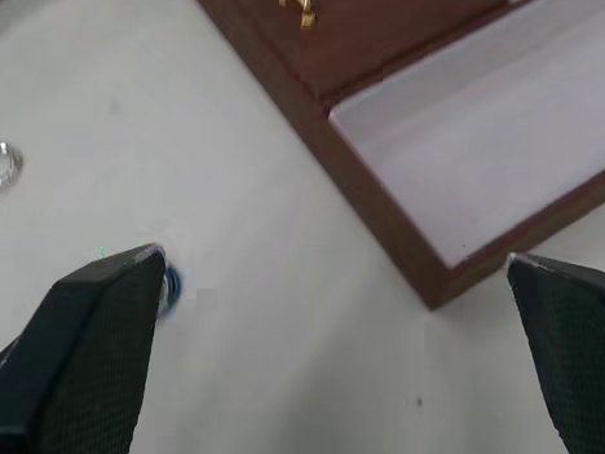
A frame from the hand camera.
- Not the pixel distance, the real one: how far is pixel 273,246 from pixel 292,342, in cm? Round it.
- 3 cm
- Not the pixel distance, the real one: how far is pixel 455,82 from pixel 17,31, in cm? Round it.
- 19 cm
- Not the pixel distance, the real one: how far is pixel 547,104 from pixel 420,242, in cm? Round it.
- 9 cm
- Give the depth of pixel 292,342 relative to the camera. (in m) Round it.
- 0.15 m
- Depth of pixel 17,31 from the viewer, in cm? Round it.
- 22 cm
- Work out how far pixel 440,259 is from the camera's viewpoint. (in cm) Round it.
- 13 cm
